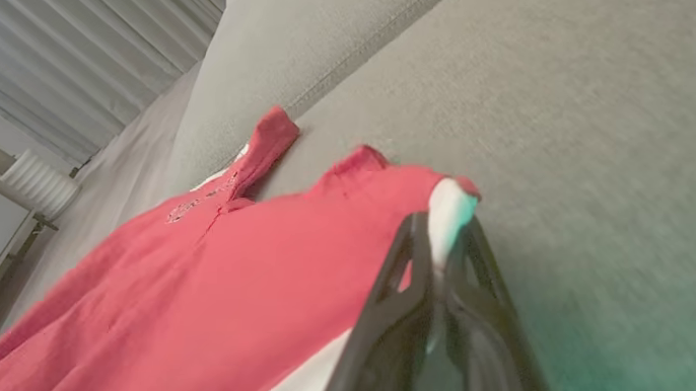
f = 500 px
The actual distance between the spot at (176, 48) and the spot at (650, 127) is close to 385.7 cm.
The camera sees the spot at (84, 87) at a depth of 373.6 cm.
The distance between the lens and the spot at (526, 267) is 14.1 cm.
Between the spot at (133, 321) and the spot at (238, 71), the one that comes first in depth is the spot at (133, 321).
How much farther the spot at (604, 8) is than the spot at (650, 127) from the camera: 5.4 cm.
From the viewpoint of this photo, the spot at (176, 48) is 365.0 cm away.
